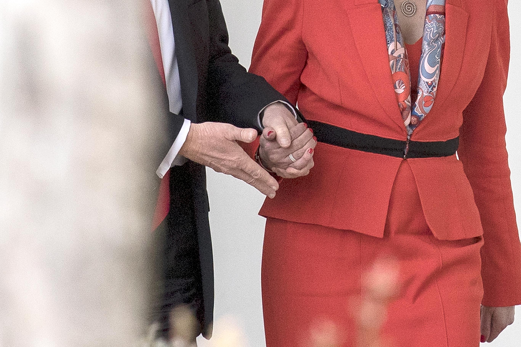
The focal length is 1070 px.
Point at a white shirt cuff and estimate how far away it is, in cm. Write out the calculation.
Pixel: (174, 151)
Edges: (161, 178), (189, 121)
Size in the image = sqrt((189 - 161)**2 + (178 - 121)**2) = 64 px
Physical size ~ 10.9 cm
Depth = focal length * physical size / size in the image = 1070 * 10.9 / 64 = 182.2 cm
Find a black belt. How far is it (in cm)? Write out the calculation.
Pixel: (382, 142)
Edges: (313, 132), (455, 153)
Size in the image = sqrt((455 - 313)**2 + (153 - 132)**2) = 144 px
Physical size ~ 28.4 cm
Depth = focal length * physical size / size in the image = 1070 * 28.4 / 144 = 211.0 cm
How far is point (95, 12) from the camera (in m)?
1.360
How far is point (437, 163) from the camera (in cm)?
213.7
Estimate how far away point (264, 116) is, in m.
2.043
